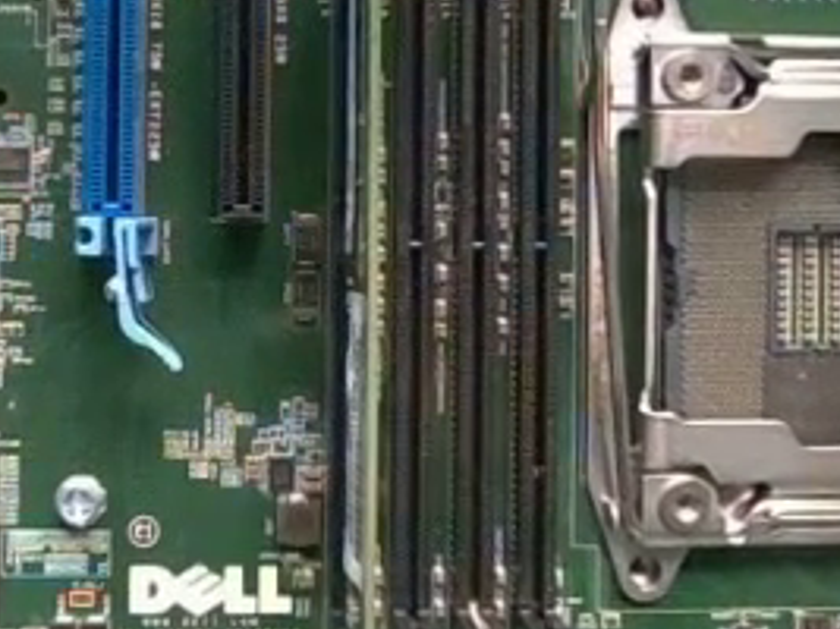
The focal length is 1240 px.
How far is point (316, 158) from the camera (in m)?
0.20
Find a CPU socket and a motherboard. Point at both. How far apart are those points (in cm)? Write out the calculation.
CPU socket: at (822, 334), depth: about 20.6 cm
Motherboard: at (416, 67), depth: about 20.4 cm
Gap across the image: about 8.1 cm
Depth gap = 20.6 - 20.4 = 0.2 cm
Distance = sqrt(gap across the image^2 + depth gap^2) = sqrt(8.1^2 + 0.2^2) = 8.1 cm
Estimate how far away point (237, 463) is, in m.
0.20
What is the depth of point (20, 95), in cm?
20.3
